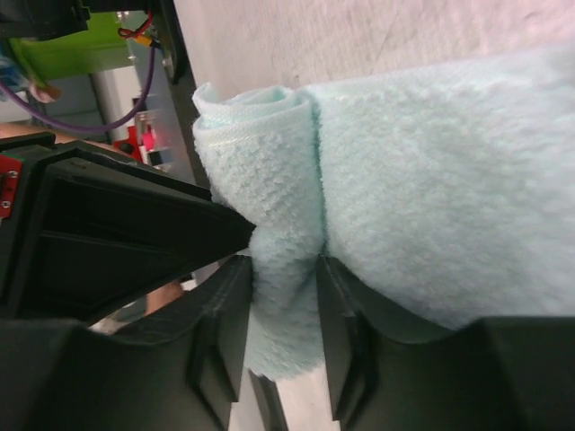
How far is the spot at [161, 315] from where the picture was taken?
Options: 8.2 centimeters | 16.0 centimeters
8.2 centimeters
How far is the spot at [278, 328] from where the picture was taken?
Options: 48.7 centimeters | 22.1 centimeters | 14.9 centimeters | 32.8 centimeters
14.9 centimeters
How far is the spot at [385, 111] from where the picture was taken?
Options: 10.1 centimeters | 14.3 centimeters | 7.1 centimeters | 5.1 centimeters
10.1 centimeters
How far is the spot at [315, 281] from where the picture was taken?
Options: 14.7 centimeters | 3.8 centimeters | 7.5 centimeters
14.7 centimeters
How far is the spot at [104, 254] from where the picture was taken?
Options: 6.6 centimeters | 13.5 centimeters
13.5 centimeters
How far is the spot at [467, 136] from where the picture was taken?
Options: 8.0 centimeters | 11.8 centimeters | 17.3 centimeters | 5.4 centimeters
8.0 centimeters
